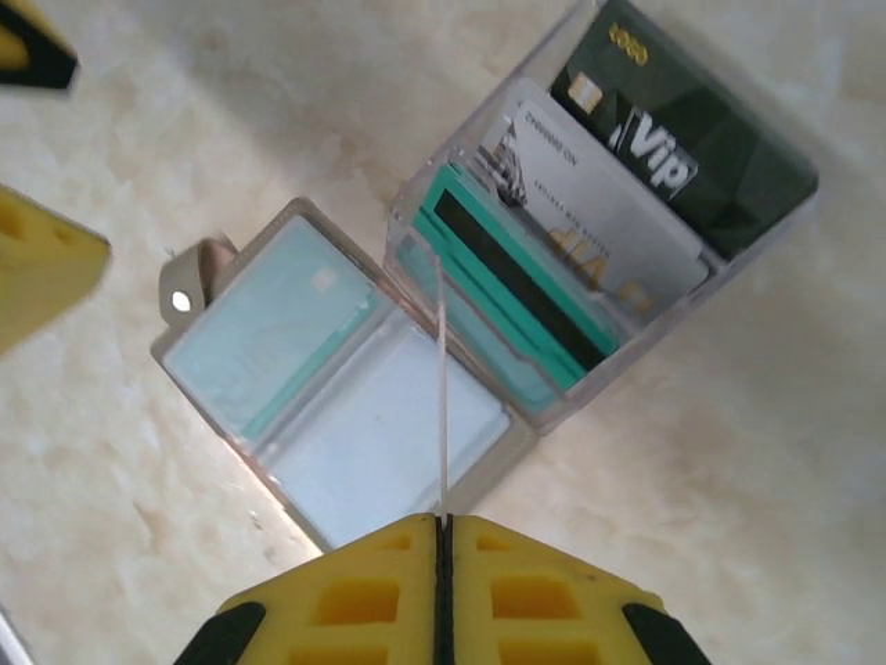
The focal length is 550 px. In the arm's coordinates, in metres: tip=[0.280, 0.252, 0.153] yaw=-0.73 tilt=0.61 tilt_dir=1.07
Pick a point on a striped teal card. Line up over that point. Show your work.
Striped teal card: at (519, 298)
Spot straight below the gripper: (496, 469)
Gap right in the image ≈ 0.012 m
Gap up in the image ≈ 0.064 m
Image right, in the arm's axes = (cos(yaw), sin(yaw)) = (cos(-0.73), sin(-0.73)) = (0.745, -0.667)
Image up, in the arm's axes = (-sin(yaw), cos(yaw)) = (0.667, 0.745)
Move = gap right * image right + gap up * image up = 0.012 * (0.745, -0.667) + 0.064 * (0.667, 0.745) = (0.052, 0.040) m
Goal = tip + move = (0.280, 0.252) + (0.052, 0.040) = (0.332, 0.292) m
Distance to move = sqrt(0.052^2 + 0.040^2) = 0.066 m
Lined up to begin with (within 0.02 m)? 0.066 >= 0.02, so no
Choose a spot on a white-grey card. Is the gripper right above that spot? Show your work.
White-grey card: at (595, 209)
Spot straight below the gripper: (496, 469)
Gap right in the image ≈ 0.040 m
Gap up in the image ≈ 0.092 m
Image right, in the arm's axes = (cos(yaw), sin(yaw)) = (cos(-0.73), sin(-0.73)) = (0.745, -0.667)
Image up, in the arm's axes = (-sin(yaw), cos(yaw)) = (0.667, 0.745)
Move = gap right * image right + gap up * image up = 0.040 * (0.745, -0.667) + 0.092 * (0.667, 0.745) = (0.091, 0.042) m
Goal = tip + move = (0.280, 0.252) + (0.091, 0.042) = (0.371, 0.294) m
Distance to move = sqrt(0.091^2 + 0.042^2) = 0.100 m
Lined up (within 0.02 m)? 0.100 >= 0.02, so no
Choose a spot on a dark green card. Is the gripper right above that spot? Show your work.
Dark green card: at (691, 153)
Spot straight below the gripper: (496, 469)
Gap right in the image ≈ 0.070 m
Gap up in the image ≈ 0.105 m
Image right, in the arm's axes = (cos(yaw), sin(yaw)) = (cos(-0.73), sin(-0.73)) = (0.745, -0.667)
Image up, in the arm's axes = (-sin(yaw), cos(yaw)) = (0.667, 0.745)
Move = gap right * image right + gap up * image up = 0.070 * (0.745, -0.667) + 0.105 * (0.667, 0.745) = (0.122, 0.032) m
Goal = tip + move = (0.280, 0.252) + (0.122, 0.032) = (0.402, 0.284) m
Distance to move = sqrt(0.122^2 + 0.032^2) = 0.126 m
Lined up (within 0.02 m)? 0.126 >= 0.02, so no
